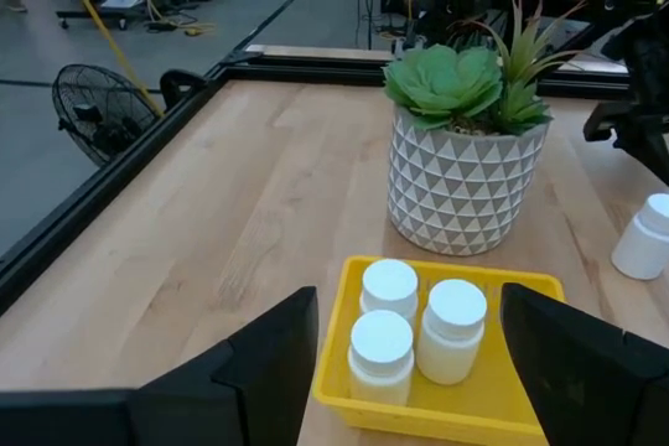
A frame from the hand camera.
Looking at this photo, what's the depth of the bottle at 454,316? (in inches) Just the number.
9.3
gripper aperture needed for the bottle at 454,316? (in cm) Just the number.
3.8
